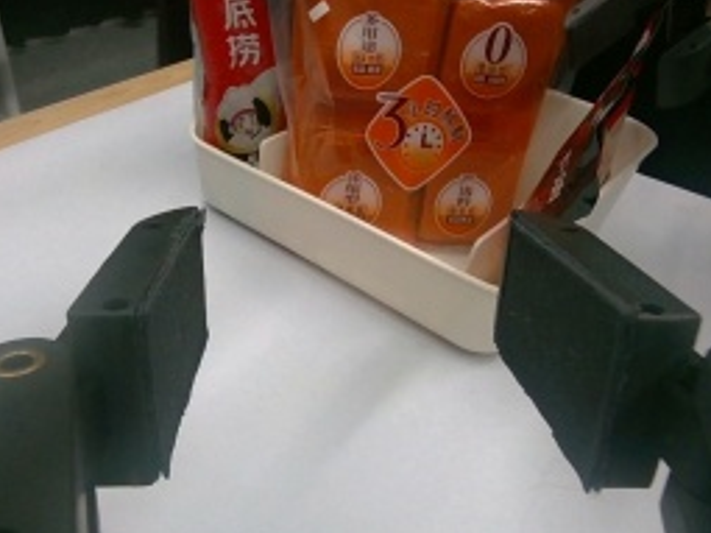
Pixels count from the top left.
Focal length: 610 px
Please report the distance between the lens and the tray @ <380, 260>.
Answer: 30.8 cm
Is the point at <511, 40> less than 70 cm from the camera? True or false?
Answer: true
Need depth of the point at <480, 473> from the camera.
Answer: 26.0 cm
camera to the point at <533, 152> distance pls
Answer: 37.5 cm
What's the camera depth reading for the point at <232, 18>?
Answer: 31.5 cm
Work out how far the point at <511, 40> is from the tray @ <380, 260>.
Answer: 13.2 cm
